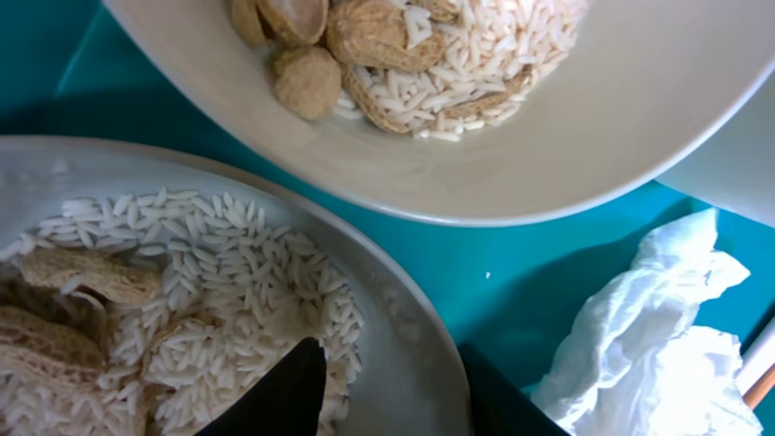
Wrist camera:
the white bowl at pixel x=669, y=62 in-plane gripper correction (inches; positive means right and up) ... (2.3, 2.6)
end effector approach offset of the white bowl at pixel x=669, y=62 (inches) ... 0.5
